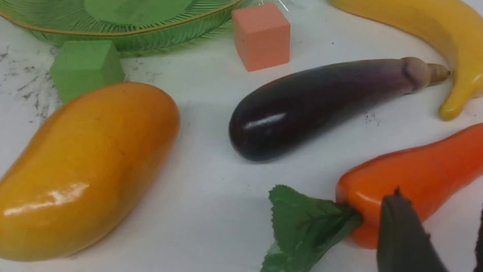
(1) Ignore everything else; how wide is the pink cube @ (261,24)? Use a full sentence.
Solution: The pink cube @ (261,24) has a width of 45 millimetres.
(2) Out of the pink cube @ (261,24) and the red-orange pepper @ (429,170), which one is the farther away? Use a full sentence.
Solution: Comparing how far the pink cube @ (261,24) and the red-orange pepper @ (429,170) are from the camera, the farther is the pink cube.
